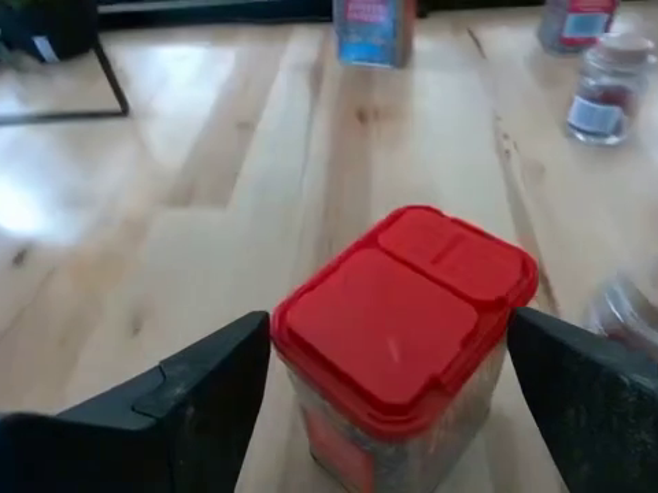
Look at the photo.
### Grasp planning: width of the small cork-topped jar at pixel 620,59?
37 mm

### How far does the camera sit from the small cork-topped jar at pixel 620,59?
256 mm

